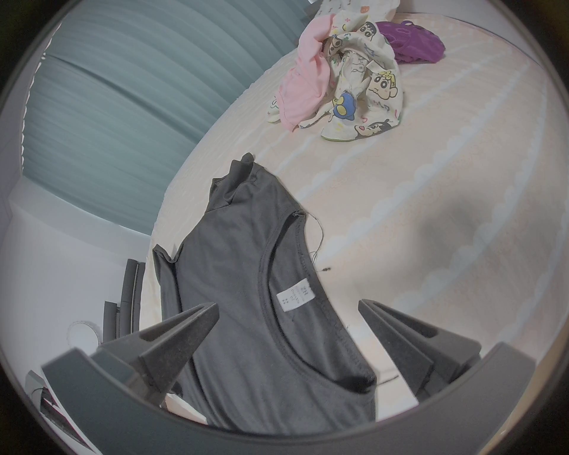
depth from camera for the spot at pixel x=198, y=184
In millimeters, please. ~498 millimeters
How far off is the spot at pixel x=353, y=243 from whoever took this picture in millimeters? ~134 millimeters
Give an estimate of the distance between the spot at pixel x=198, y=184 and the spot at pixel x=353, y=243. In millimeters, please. ~548 millimeters
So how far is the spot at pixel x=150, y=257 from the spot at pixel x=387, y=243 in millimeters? ~1055 millimeters
